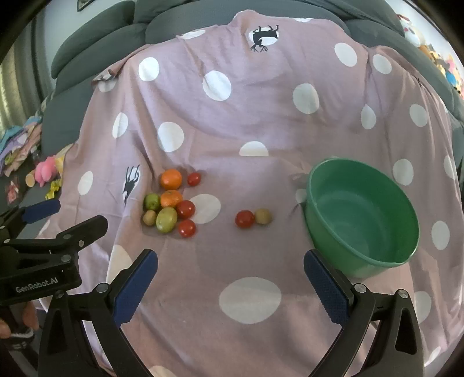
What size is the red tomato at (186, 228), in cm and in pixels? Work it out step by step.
Actual size ≈ 2.9 cm
Edges: (178, 232), (195, 224)
Size in pixels = √((195 − 178)² + (232 − 224)²) = 19 px
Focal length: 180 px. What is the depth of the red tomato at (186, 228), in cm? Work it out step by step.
Depth = focal length × actual size ÷ size in pixels = 180 × 2.9 ÷ 19 = 27.5 cm
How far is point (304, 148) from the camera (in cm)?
39.0
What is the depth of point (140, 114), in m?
0.349
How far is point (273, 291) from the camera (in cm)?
17.7
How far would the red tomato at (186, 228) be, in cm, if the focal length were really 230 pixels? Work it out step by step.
Depth = focal length × actual size ÷ size in pixels = 230 × 2.9 ÷ 19 = 35.1 cm
